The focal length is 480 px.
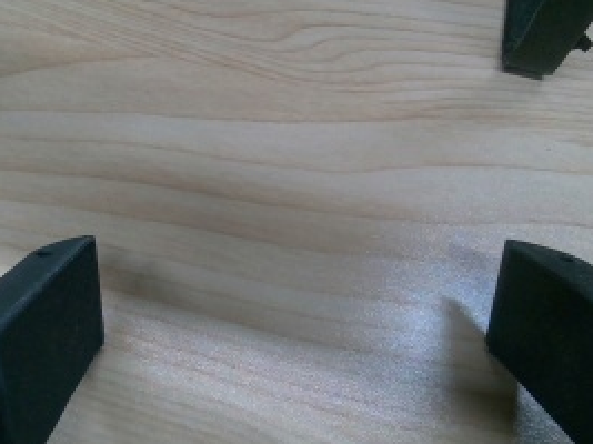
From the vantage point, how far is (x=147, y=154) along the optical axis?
12.5cm

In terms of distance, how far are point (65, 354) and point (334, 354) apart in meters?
0.055

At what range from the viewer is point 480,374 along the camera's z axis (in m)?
0.104

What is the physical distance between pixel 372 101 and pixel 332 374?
0.078 m

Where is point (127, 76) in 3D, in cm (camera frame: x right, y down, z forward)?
(-5.0, -4.3, 13.8)

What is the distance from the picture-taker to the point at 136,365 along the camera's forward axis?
0.098 m

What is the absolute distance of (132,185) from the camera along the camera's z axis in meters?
0.120

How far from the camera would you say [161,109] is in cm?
13.3

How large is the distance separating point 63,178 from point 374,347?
86mm

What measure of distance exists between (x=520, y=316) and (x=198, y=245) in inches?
2.67

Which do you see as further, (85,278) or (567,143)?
(567,143)

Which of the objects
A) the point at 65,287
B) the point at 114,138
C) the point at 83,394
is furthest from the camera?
the point at 114,138

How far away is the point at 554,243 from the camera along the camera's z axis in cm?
12.0

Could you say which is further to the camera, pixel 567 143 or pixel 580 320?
pixel 567 143

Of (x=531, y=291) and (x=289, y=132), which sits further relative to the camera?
(x=289, y=132)

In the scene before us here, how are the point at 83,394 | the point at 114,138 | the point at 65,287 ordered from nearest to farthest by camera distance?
the point at 65,287 → the point at 83,394 → the point at 114,138

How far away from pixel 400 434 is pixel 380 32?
117 millimetres

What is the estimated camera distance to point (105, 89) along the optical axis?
135 mm

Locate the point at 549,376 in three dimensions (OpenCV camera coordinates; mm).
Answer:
(39, 24, 79)

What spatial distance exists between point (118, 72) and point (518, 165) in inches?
4.50

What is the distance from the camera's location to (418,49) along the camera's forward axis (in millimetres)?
151

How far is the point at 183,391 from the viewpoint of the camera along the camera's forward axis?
9.6cm

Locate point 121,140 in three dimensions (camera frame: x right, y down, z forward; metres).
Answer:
(-0.047, -0.022, 0.126)
